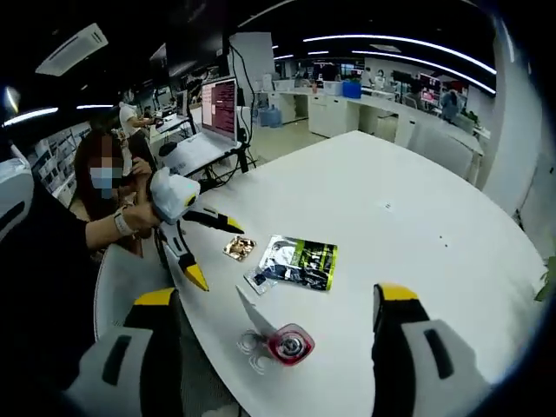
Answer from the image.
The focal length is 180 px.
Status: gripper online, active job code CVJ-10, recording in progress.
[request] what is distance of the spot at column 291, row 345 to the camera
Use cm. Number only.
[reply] 13.4
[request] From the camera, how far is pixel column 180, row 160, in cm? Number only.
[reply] 58.1
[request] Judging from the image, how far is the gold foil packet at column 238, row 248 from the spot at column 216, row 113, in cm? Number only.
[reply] 50.9
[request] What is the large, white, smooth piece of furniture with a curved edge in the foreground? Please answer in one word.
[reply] Table
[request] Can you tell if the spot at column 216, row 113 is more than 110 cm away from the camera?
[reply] no
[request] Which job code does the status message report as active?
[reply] CVJ-10
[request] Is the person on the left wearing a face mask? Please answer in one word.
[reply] Yes
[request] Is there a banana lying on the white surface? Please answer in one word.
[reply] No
